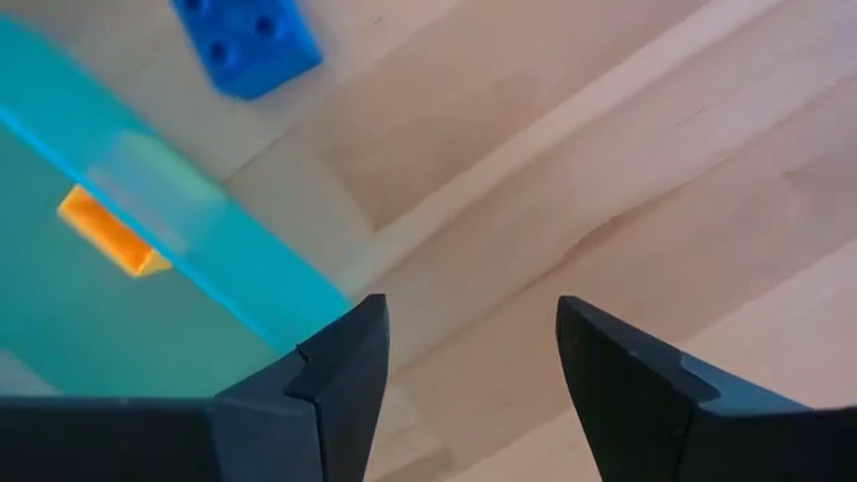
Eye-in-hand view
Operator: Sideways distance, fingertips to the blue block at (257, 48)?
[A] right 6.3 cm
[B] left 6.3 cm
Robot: [B]
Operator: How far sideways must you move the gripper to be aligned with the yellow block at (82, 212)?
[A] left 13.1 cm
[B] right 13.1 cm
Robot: [A]
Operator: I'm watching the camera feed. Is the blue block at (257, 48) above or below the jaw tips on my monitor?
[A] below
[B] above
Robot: [B]
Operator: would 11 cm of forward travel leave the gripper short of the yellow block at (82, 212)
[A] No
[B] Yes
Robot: [A]
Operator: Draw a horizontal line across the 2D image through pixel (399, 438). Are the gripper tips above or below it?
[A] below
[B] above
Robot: [B]
